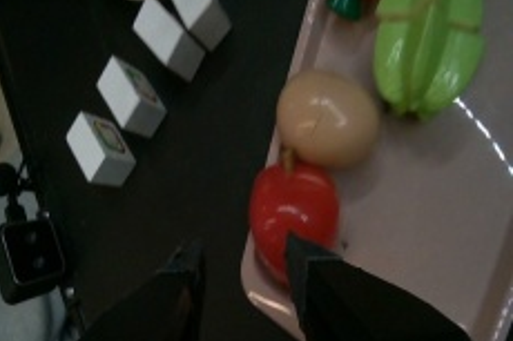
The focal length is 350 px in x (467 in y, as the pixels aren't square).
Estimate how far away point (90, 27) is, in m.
0.334
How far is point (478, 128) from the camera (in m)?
0.203
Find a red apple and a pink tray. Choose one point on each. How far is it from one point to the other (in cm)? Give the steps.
Red apple: at (302, 199), depth ≈ 19.8 cm
Pink tray: at (429, 215), depth ≈ 21.2 cm
Offset across the image ≈ 8.1 cm
Depth offset = 21.2 − 19.8 = 1.4 cm
Distance = √(offset across the image² + depth offset²) = √(8.1² + 1.4²) = 8.2 cm
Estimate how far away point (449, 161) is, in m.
0.208
